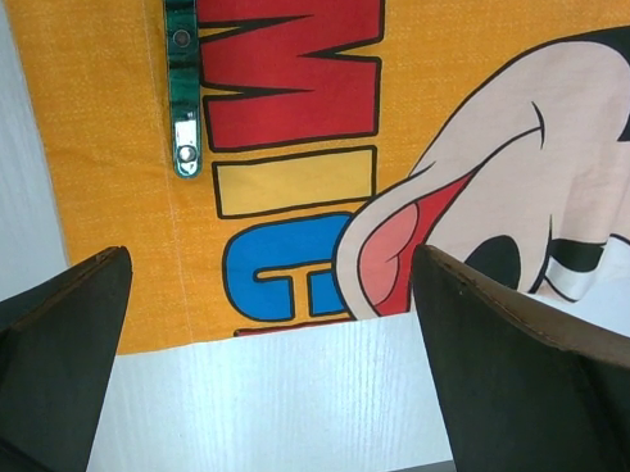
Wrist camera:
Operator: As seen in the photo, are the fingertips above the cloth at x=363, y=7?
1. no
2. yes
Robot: 1
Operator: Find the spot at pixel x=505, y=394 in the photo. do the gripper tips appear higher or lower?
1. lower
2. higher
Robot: 2
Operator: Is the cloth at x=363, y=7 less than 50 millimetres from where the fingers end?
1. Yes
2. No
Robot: 2
